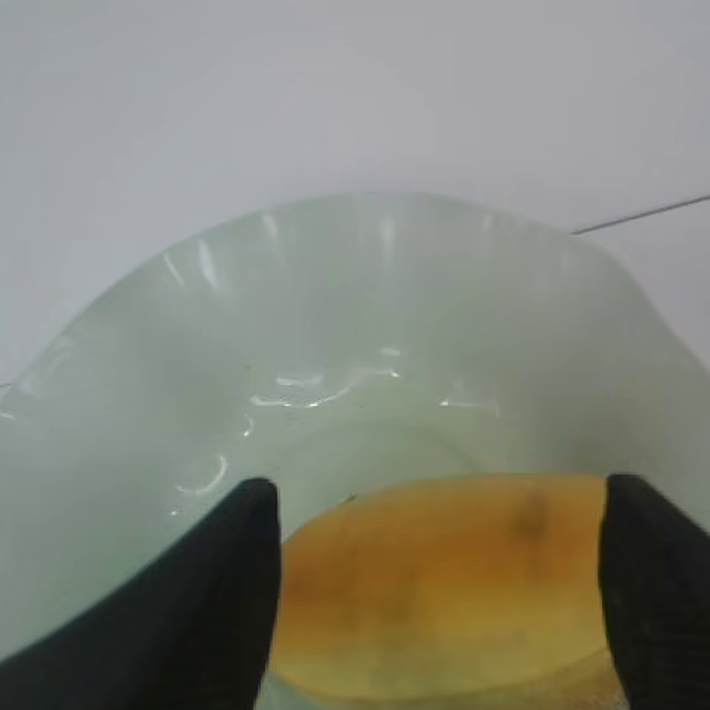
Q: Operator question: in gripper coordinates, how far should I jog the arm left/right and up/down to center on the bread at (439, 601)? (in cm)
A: Right by 0.1 cm, then down by 4.4 cm.
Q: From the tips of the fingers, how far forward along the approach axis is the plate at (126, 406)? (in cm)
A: 10.5 cm.
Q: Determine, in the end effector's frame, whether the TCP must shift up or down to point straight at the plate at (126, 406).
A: Down.
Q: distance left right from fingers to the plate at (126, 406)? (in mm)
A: Left by 96 mm.
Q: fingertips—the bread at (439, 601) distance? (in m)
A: 0.055 m.
